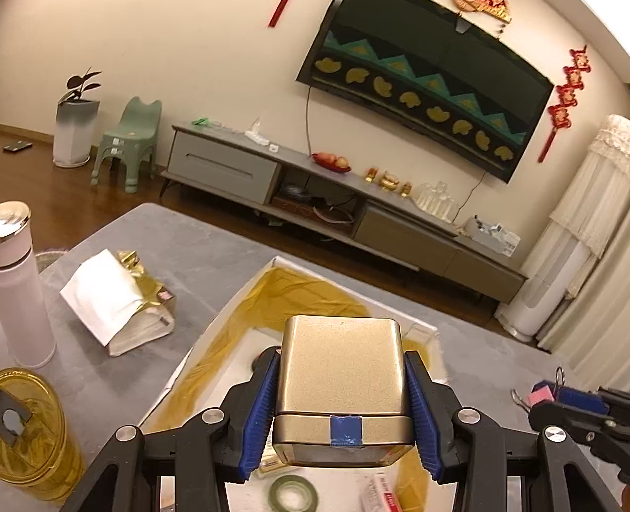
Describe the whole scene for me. A gripper with blue pads holds a gold box-shaped object above an open white box on a grey table, with a pink bottle, an amber container and an opened tissue pack nearby. Behind it is a living room with a long low TV cabinet, a wall-mounted TV and red hanging decorations. A green child-size chair and a potted plant stand to the left, and a cream-covered upright unit is by the curtain on the right.
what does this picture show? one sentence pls A wrist-camera style view of a gripper holding a gold box-shaped item over an open box on a grey table in a living room.
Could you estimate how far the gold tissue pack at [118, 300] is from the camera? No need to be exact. 28 centimetres
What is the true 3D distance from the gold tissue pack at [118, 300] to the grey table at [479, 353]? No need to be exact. 65 centimetres
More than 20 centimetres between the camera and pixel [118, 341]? yep
